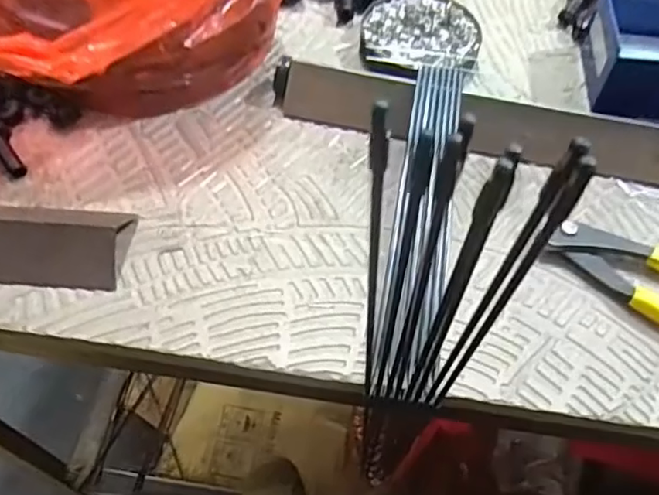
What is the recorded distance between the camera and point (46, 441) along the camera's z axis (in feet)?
3.809

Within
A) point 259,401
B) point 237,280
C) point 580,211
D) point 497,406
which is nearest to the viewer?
point 497,406

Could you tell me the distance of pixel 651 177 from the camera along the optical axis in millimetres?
395

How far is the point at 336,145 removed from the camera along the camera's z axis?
0.405 m

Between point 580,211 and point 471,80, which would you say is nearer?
point 580,211

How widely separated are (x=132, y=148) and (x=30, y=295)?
0.114 meters

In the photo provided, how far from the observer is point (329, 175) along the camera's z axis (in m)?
0.392

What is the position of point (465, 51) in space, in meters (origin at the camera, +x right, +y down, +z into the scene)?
(0.096, -0.138, 0.444)

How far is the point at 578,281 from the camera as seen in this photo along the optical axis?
352 mm

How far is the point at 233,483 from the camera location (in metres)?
0.959

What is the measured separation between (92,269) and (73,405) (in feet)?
3.149

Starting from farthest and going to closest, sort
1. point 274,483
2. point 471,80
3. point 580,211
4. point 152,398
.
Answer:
point 152,398, point 274,483, point 471,80, point 580,211

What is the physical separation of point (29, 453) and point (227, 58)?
2.246 ft

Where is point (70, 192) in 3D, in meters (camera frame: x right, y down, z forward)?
(-0.155, -0.033, 0.380)

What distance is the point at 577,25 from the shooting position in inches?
18.84

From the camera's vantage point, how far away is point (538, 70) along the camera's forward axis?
45.8 cm

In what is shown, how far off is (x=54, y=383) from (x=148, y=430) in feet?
0.694

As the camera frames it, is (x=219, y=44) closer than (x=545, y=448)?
Yes

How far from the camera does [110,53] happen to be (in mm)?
344

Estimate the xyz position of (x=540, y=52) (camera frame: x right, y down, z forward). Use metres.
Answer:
(0.158, -0.145, 0.469)

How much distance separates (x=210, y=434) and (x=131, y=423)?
0.684 ft

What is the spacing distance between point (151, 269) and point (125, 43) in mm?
122

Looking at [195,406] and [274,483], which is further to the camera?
[195,406]
